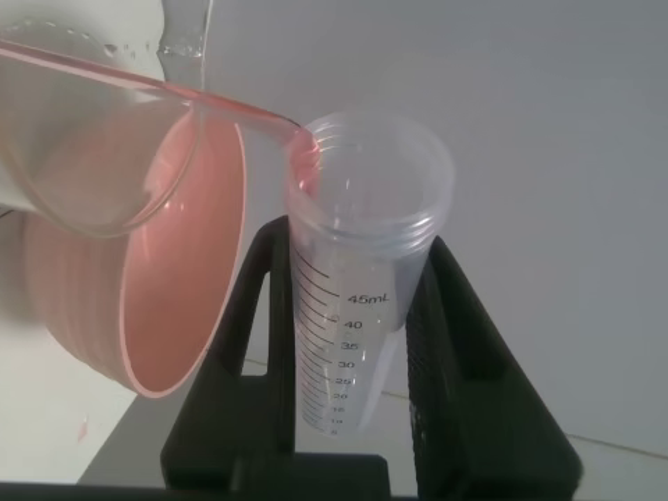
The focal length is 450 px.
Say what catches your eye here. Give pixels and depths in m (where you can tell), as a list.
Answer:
- beaker (20, 125)
- thin red stream (117, 77): 0.233 m

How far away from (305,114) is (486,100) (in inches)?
4.54

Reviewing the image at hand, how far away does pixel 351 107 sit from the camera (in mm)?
299

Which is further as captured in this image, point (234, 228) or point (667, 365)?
point (667, 365)

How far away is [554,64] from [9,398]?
0.349m

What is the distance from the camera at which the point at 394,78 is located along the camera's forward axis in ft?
0.942

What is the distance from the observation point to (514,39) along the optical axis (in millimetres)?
270

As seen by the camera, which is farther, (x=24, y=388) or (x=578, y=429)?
(x=578, y=429)

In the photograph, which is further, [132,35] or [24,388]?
[132,35]

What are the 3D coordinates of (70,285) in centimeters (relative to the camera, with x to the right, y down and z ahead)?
(-10.0, 1.4, 16.5)

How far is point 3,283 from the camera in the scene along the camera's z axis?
0.635 feet

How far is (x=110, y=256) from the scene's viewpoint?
156mm

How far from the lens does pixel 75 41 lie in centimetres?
20.9

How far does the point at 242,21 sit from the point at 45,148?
147 mm

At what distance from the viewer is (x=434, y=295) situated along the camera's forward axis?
98 millimetres

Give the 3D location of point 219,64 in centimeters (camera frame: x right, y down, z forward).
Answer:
(-7.6, -12.2, 29.3)

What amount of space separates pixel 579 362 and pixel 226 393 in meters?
0.387

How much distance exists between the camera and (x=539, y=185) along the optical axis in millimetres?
313
